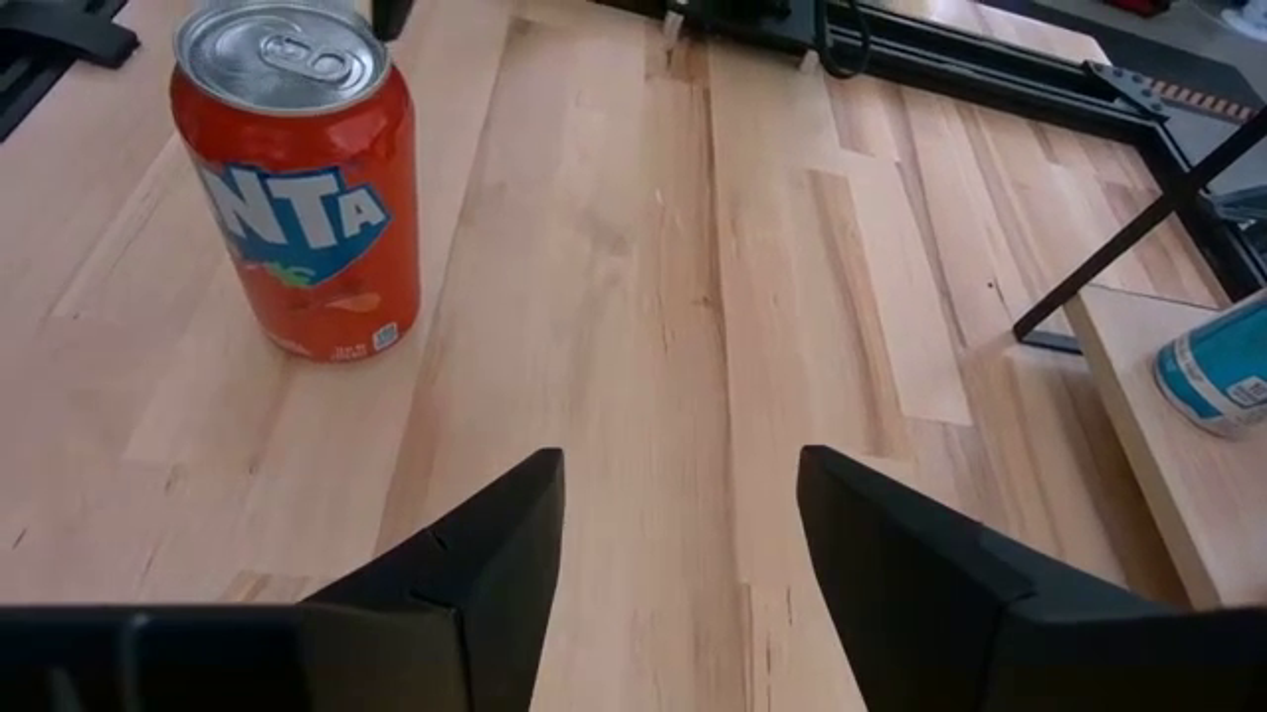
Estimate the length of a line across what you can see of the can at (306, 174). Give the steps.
Actual size ≈ 6.5 cm
Edges: (212, 213), (412, 131)
Size in pixels = sqrt((412 - 212)^2 + (213 - 131)^2) = 216 px
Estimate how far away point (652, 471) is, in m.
0.273
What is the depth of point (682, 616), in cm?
24.3
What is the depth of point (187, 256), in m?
0.275
